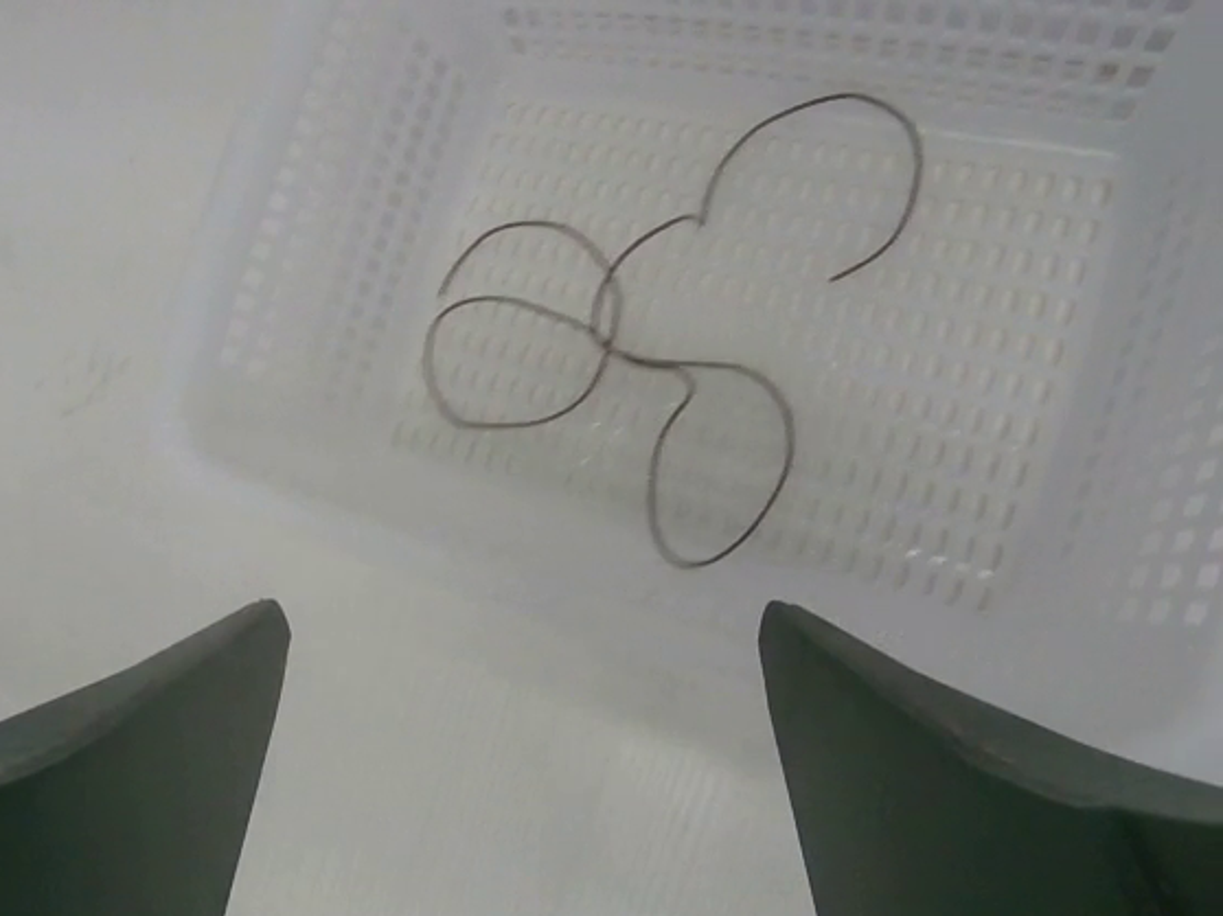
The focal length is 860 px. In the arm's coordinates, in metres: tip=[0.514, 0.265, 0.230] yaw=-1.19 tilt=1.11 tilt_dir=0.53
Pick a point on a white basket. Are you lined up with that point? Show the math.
White basket: pixel (1000, 509)
Spot straight below the gripper: (690, 666)
Offset right in the picture ≈ 0.124 m
Offset up in the picture ≈ 0.058 m
Picture right, in the arm's axes = (cos(yaw), sin(yaw)) = (cos(-1.19), sin(-1.19)) = (0.372, -0.928)
Picture up, in the arm's axes = (-sin(yaw), cos(yaw)) = (0.928, 0.372)
Move = offset right × picture right + offset up × picture up = 0.124 × (0.372, -0.928) + 0.058 × (0.928, 0.372) = (0.100, -0.093) m
Goal = tip + move = (0.514, 0.265) + (0.100, -0.093) = (0.614, 0.172) m
Distance to move = √(0.100² + (-0.093)²) = 0.137 m
Lined up (within 0.02 m)? 0.137 ≥ 0.02, so no
